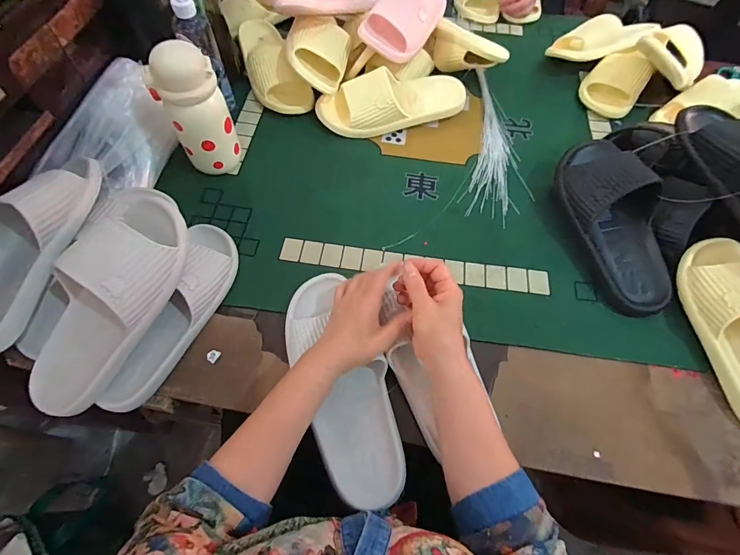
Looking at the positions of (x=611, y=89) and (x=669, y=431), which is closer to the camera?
(x=669, y=431)

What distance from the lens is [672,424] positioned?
452 mm

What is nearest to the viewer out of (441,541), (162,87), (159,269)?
(441,541)

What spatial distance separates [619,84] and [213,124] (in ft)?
2.488

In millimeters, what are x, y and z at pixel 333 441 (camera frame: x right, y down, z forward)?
(-42, 188, 426)

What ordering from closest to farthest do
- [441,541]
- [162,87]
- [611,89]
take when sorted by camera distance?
[441,541], [162,87], [611,89]

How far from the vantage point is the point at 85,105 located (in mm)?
543

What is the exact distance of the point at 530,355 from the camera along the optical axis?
49.7 cm

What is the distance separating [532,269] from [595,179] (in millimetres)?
158

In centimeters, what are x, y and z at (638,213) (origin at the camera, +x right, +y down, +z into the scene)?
(38.5, -9.2, 53.2)

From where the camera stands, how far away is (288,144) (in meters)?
0.676

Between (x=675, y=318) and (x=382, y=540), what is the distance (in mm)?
485

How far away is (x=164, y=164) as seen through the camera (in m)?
0.621

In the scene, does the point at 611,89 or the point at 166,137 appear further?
the point at 611,89

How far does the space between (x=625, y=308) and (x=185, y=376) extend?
591 millimetres

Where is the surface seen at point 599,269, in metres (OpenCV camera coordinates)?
(0.329, -0.011, 0.530)

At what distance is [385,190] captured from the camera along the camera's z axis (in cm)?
63.3

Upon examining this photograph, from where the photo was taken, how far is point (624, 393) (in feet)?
1.542

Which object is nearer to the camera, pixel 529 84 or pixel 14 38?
pixel 14 38

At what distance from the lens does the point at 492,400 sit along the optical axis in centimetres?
47.0

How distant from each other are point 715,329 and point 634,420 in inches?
6.23

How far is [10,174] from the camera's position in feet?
1.476

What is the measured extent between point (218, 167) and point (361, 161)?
24.2cm
